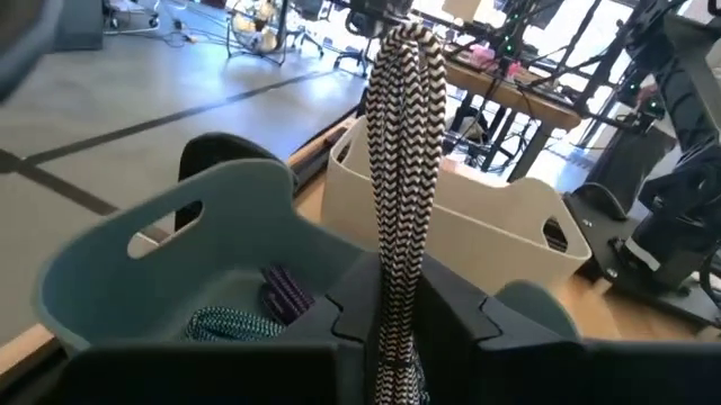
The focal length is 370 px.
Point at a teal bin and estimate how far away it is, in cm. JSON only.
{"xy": [114, 297], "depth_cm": 15.9}
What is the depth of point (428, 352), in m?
0.083
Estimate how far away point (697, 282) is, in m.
0.378
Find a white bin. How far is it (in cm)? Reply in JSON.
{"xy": [487, 240], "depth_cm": 22.2}
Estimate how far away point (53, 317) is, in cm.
10.9
